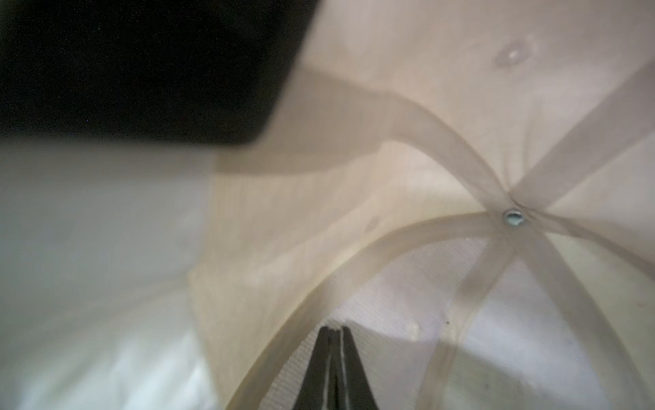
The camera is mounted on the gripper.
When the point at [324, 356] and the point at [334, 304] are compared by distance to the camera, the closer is the point at [324, 356].
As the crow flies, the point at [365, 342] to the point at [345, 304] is 0.029 m.
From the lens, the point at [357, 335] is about 0.148 m away.
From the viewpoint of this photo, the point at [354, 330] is 0.150 m away.
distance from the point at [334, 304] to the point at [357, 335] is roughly 0.029 m
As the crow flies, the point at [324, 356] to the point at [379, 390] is 0.101 m.
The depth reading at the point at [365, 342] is 0.147 m.
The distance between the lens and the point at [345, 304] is 0.141 m.
